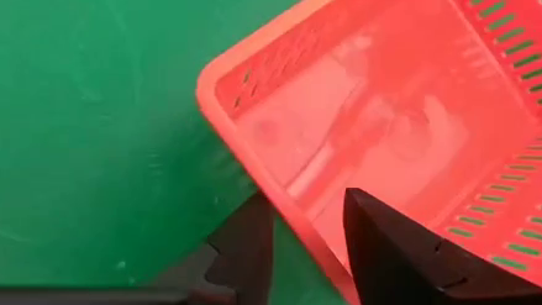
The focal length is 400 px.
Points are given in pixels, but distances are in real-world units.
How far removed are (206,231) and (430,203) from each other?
8.8cm

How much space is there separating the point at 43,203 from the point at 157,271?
0.04 meters

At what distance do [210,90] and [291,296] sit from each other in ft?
0.29

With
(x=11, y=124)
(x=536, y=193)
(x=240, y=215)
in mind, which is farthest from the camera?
(x=536, y=193)

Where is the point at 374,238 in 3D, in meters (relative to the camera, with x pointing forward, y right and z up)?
(0.083, 0.021, -0.018)

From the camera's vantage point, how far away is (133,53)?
138 millimetres

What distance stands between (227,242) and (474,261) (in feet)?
0.14

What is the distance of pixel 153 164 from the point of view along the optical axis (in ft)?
0.44

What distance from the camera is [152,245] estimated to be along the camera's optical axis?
132 millimetres

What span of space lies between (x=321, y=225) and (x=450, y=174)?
61mm

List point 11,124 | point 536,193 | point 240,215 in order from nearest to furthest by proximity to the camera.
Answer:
1. point 240,215
2. point 11,124
3. point 536,193

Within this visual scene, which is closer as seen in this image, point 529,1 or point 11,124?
point 11,124

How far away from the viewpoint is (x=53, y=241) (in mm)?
124

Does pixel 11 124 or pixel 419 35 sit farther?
pixel 419 35

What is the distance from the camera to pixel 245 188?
0.470 feet

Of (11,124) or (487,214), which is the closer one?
(11,124)

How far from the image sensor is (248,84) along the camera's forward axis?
11.4cm

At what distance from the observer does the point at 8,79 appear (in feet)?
0.41

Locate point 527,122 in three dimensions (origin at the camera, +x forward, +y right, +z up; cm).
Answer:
(17.9, 11.6, 1.3)

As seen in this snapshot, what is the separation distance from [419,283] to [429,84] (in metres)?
0.12

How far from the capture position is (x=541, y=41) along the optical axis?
0.16 metres

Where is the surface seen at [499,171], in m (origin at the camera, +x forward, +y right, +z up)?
(0.170, 0.097, -0.008)

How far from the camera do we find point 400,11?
0.17 metres
